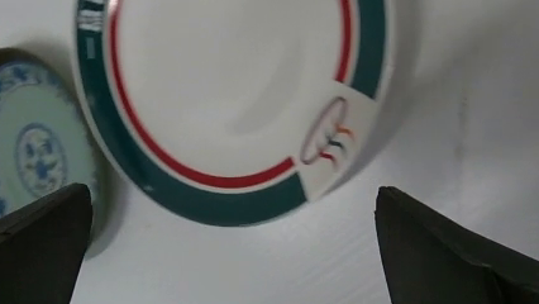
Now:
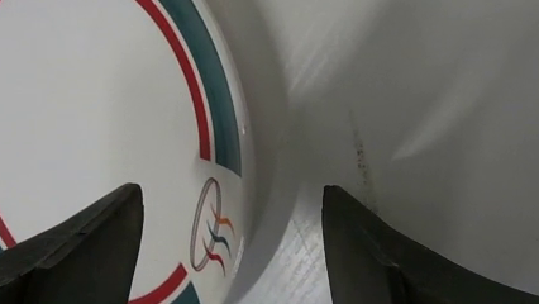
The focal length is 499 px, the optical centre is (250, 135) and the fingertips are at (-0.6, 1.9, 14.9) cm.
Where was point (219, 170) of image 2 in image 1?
[351, 93]
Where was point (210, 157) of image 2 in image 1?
[344, 81]
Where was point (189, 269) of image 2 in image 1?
[297, 161]
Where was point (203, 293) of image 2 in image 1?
[308, 181]
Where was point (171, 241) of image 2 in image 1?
[284, 137]
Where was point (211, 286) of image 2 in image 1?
[317, 178]
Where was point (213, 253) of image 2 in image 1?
[325, 153]
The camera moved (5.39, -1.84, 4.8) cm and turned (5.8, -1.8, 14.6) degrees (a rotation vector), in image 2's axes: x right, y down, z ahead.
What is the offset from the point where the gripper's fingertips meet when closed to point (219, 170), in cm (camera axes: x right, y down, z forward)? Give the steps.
Match in image 1: (351, 93)
Lens distortion: small
With the camera's turn undone = (351, 93) rotated by (-5.8, 1.8, -14.6) degrees = (359, 117)
Parallax in x = 359 − 219 = 140 px
Pixels from centre = 359 − 250 = 109 px
Depth = (focal length × move right − pixels from centre × move ahead) / parallax = (499 × 5.39 − 109 × 4.8) / 140 = (2689.61 − 523.2) / 140 = 2166.41 / 140 = 15.5 cm
Right of the camera = (x − centre x) × depth / focal length = (219 − 250) × 15.5 / 499 = -1.0 cm
Down from the camera = (y − centre y) × depth / focal length = (170 − 135) × 15.5 / 499 = 1.1 cm
Offset = (right, down, depth) − fingertips = (-1.0, 1.1, 15.5) − (-0.6, 1.9, 14.9) = (-0.4, -0.8, 0.6) cm
Is that point where the fingertips would close? maybe
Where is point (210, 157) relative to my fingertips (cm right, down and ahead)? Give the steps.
Match in image 1: (344, 81)
Lens distortion: small
With the camera's turn undone = (344, 81) rotated by (-5.8, 1.8, -14.6) degrees = (349, 107)
Parallax in x = 349 − 210 = 139 px
Pixels from centre = 349 − 250 = 99 px
Depth = (focal length × move right − pixels from centre × move ahead) / parallax = (499 × 5.39 − 99 × 4.8) / 139 = (2689.61 − 475.2) / 139 = 2214.41 / 139 = 15.9 cm
Right of the camera = (x − centre x) × depth / focal length = (210 − 250) × 15.9 / 499 = -1.3 cm
Down from the camera = (y − centre y) × depth / focal length = (157 − 135) × 15.9 / 499 = 0.7 cm
Offset = (right, down, depth) − fingertips = (-1.3, 0.7, 15.9) − (-0.6, 1.9, 14.9) = (-0.7, -1.2, 1.0) cm
Is that point where the fingertips would close? no
